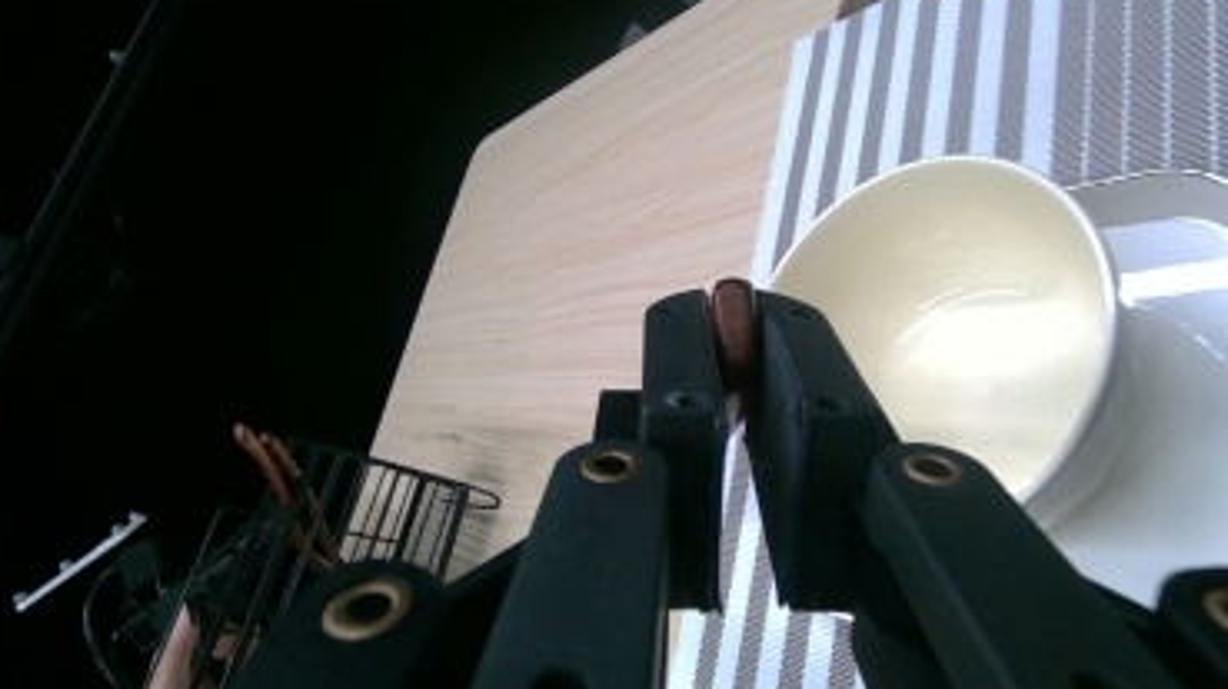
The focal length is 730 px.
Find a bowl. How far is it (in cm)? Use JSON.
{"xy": [953, 267], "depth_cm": 25.1}
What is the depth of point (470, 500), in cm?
52.4
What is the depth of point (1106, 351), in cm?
16.4
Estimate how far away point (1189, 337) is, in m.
0.212
